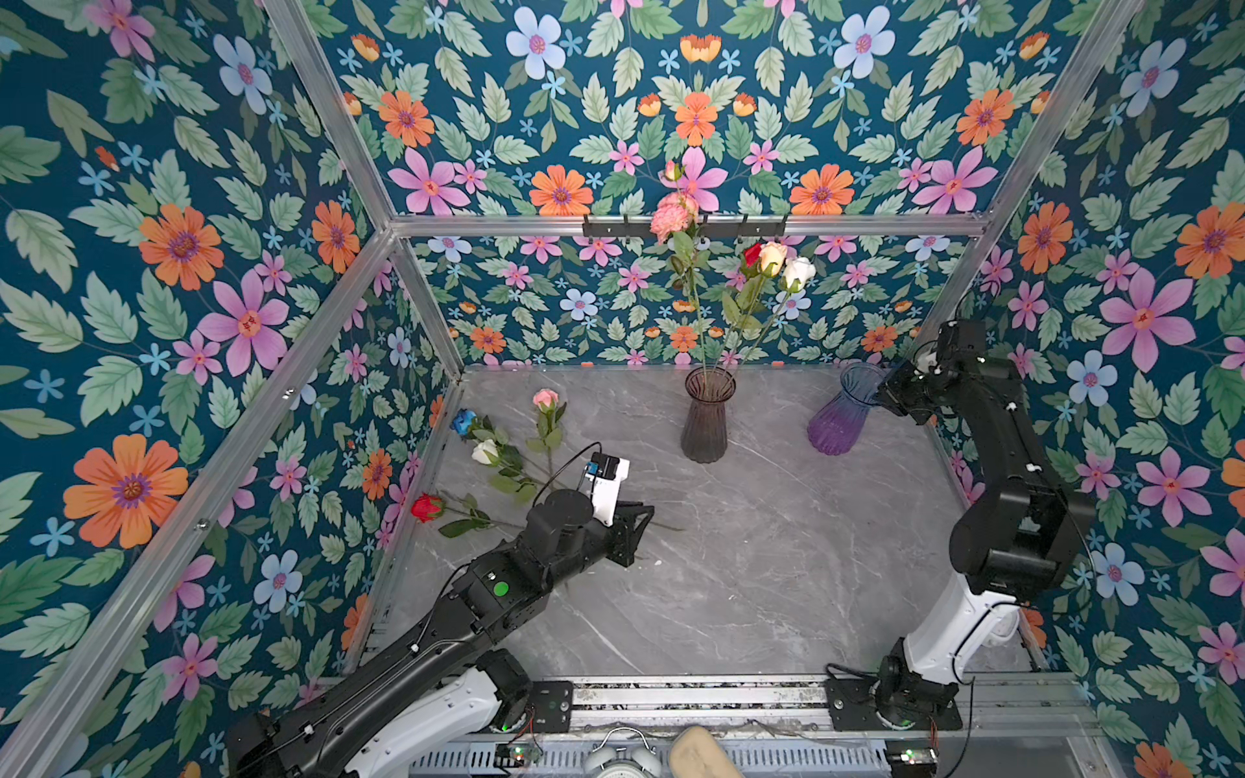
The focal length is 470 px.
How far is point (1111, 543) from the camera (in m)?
0.723
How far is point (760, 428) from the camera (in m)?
1.105
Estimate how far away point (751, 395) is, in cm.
117.5
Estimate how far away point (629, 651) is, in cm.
80.9
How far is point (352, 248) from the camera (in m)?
0.865
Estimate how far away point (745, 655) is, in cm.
80.4
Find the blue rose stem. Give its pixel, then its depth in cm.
(465, 423), 104.8 cm
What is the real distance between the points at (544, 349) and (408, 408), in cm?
34.3
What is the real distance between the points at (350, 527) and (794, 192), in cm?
103.8
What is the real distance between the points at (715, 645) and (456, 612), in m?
0.485
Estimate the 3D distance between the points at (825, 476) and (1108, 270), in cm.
56.9
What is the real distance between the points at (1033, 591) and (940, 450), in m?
0.669
